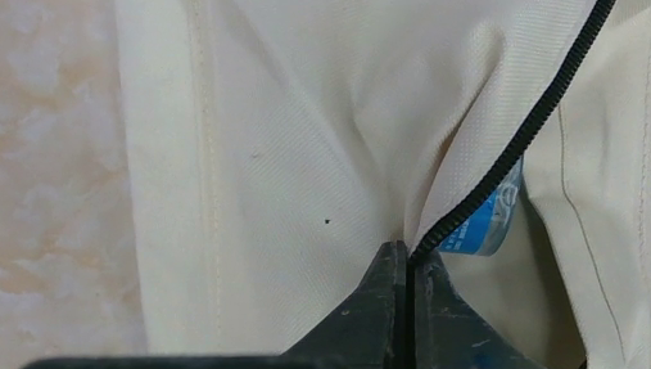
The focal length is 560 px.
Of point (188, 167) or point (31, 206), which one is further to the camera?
point (31, 206)

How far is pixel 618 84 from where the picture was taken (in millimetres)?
208

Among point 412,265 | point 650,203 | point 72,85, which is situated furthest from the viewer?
point 72,85

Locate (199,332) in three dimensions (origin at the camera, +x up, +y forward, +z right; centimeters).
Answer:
(-7.0, 27.5, -5.9)

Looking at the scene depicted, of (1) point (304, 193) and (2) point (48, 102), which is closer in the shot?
(1) point (304, 193)

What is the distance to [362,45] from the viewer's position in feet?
0.695

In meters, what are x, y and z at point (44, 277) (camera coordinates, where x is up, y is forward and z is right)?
(-0.050, 0.322, -0.149)

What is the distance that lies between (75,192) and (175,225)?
8.2 cm

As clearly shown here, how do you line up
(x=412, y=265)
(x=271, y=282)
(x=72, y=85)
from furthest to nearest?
(x=72, y=85)
(x=271, y=282)
(x=412, y=265)

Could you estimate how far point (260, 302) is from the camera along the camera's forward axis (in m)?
0.252

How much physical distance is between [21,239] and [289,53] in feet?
0.637

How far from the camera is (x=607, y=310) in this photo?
21.3 cm

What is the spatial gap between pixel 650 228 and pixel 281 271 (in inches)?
6.12

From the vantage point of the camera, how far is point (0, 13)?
319 mm

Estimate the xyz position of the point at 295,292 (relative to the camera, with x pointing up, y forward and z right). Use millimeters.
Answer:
(-46, 241, -12)

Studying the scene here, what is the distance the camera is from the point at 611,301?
21.2 centimetres

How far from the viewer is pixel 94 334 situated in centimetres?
32.0

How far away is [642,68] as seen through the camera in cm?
20.7

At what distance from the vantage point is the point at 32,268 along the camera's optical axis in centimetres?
32.2

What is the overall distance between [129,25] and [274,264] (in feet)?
0.408

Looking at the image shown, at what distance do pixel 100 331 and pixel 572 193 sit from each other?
0.256 meters

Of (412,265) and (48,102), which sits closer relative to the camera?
(412,265)

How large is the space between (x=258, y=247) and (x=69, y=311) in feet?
0.452
